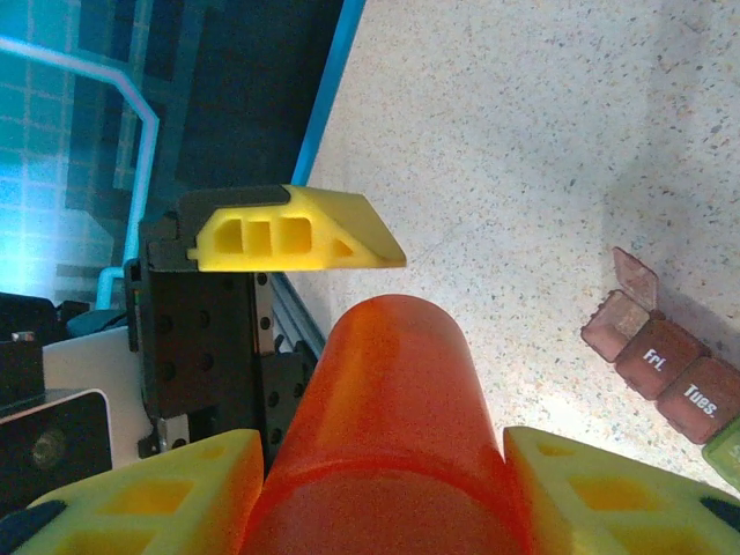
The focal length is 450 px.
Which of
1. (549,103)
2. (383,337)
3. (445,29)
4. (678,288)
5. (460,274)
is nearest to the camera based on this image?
(383,337)

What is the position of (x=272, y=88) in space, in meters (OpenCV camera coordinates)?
(-0.143, -0.279, 0.649)

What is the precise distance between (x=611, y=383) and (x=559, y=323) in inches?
2.04

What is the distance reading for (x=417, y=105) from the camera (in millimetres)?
464

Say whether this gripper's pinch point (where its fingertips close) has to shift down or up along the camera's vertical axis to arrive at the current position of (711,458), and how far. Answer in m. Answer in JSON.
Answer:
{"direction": "down", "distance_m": 0.051}

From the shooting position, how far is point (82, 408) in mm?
127

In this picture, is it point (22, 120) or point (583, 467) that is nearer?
point (583, 467)

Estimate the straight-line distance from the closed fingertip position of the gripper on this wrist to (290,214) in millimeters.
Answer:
72

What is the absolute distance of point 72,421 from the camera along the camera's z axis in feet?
0.406

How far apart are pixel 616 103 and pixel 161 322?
30.1cm

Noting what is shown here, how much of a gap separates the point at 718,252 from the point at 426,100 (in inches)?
11.86

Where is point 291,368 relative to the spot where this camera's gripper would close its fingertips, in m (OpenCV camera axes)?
(-0.036, 0.003, 0.103)

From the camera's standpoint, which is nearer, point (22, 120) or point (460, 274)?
point (460, 274)

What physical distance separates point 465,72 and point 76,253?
574 millimetres

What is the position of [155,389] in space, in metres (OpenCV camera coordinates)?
(-0.075, 0.037, 0.157)

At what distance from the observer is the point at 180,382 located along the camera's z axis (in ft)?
0.534

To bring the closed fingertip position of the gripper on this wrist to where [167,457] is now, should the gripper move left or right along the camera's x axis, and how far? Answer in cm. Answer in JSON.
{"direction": "left", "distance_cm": 3.6}

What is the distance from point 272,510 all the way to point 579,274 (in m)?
0.288

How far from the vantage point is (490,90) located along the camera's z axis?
38.4 centimetres

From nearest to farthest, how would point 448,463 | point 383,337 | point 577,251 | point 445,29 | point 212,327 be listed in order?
1. point 448,463
2. point 383,337
3. point 212,327
4. point 577,251
5. point 445,29

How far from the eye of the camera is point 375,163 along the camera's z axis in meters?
0.521

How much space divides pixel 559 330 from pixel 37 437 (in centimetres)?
29.6

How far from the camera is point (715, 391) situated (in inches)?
8.65

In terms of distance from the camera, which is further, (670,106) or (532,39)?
(532,39)

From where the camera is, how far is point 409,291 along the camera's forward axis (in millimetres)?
452

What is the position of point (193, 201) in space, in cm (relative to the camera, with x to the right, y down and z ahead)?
(-5.5, -2.5, 14.0)

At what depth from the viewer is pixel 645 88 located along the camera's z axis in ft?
0.917
